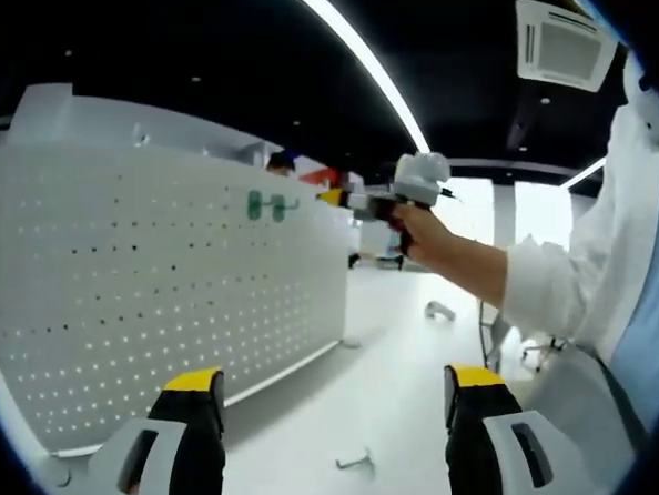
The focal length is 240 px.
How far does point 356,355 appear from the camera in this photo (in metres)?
0.500

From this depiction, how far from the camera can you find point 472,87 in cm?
200.6

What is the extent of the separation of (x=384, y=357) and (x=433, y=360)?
0.383 ft

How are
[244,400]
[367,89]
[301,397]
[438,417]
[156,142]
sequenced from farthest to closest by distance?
1. [367,89]
2. [156,142]
3. [301,397]
4. [244,400]
5. [438,417]

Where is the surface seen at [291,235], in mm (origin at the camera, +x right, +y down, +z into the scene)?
(-67, -21, 413)

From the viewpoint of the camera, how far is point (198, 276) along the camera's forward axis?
0.267 meters

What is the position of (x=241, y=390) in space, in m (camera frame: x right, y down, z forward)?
(-0.147, 0.234, 0.319)

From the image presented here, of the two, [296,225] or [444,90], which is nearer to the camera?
[296,225]

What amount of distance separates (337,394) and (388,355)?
190 millimetres

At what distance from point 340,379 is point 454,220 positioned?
496.3 cm

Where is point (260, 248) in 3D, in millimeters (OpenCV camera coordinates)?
(-107, 0, 355)

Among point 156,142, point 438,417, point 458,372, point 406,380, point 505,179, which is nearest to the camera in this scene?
point 458,372

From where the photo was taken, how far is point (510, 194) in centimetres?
390.1

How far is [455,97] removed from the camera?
7.618ft

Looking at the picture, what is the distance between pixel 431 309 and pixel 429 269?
58.4cm

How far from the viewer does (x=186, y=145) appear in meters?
2.261

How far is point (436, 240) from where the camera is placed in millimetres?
273

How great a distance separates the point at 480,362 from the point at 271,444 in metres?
0.476

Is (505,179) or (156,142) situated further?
(505,179)

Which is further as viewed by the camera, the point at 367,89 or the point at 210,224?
the point at 367,89

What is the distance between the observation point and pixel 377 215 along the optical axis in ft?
1.046

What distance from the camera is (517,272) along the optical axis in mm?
211

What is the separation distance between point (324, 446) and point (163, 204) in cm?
36.3
